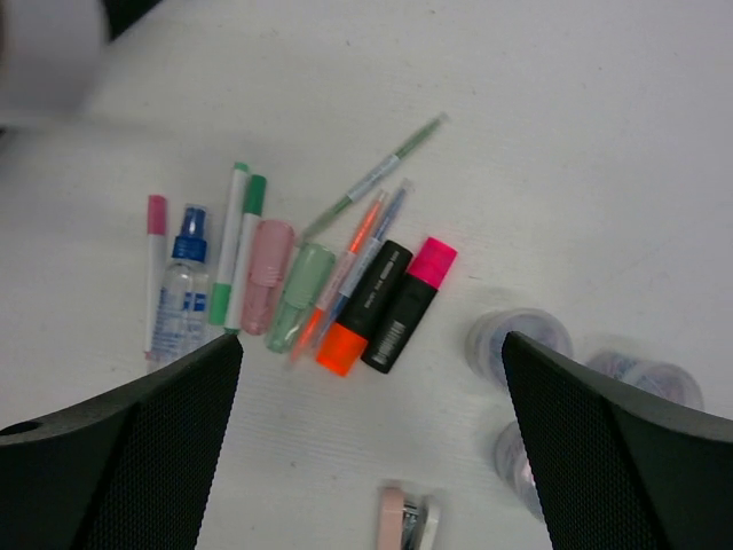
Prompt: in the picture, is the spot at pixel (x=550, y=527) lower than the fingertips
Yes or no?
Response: yes

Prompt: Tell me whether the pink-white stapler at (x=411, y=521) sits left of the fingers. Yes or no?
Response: no

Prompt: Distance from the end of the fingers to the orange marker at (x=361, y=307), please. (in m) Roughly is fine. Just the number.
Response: 0.18

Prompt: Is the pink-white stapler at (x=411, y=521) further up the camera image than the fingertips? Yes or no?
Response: no

